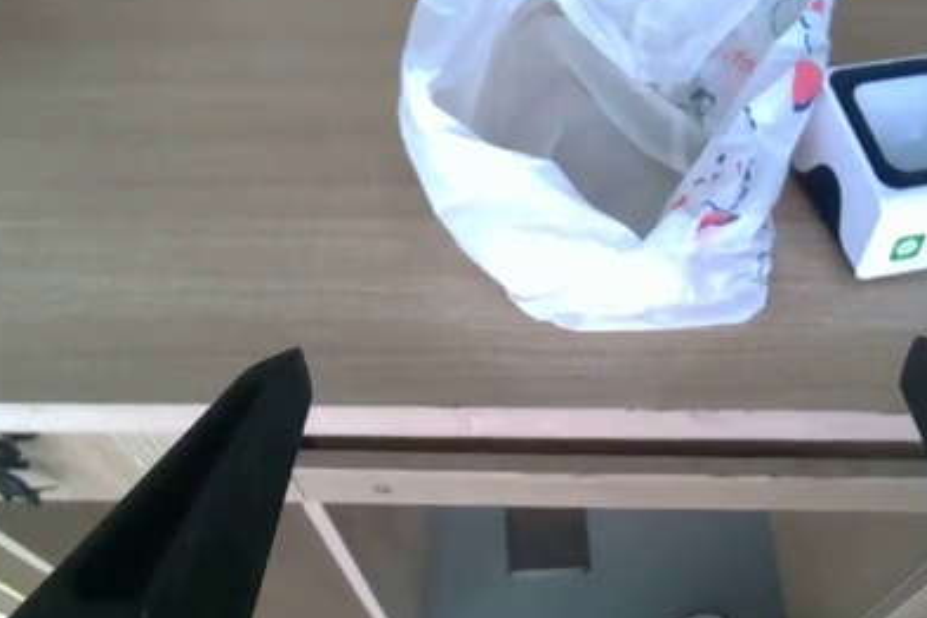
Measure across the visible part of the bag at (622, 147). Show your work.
Actual size: about 21.2 cm
Edges: (406, 147), (793, 147)
Apparent size = 793 - 406 = 387 px
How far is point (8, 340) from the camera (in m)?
0.414
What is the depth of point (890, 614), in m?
0.757
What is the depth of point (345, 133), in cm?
51.1
